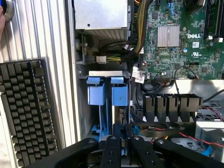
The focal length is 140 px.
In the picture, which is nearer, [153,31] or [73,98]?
[153,31]

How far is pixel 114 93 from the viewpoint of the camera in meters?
0.19

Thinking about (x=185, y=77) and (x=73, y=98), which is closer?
(x=185, y=77)

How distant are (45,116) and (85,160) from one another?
0.29m

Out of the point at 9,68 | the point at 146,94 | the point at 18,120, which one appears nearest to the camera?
the point at 146,94

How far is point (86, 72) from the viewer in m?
0.20

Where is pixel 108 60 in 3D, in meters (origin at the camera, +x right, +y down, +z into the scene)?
(-0.005, -0.044, 0.239)

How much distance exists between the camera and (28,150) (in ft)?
1.22

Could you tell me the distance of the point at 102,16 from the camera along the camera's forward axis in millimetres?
161

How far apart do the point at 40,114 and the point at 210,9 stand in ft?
1.47

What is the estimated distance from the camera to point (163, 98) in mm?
245

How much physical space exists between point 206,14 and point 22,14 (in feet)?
1.37

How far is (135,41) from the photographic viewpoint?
255 mm

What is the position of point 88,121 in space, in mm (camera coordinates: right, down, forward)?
(-40, 64, 245)

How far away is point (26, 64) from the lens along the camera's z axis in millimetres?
320

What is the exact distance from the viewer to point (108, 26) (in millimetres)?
162

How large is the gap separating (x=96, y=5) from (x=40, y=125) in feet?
1.06

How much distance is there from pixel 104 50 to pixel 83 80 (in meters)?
0.08

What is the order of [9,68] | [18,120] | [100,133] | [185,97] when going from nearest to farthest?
1. [100,133]
2. [185,97]
3. [9,68]
4. [18,120]

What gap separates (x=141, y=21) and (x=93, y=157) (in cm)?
20.5

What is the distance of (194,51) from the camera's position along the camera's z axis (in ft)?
0.97

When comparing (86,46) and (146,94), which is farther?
(146,94)

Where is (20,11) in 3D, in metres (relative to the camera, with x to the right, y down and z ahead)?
(-0.226, -0.181, 0.335)
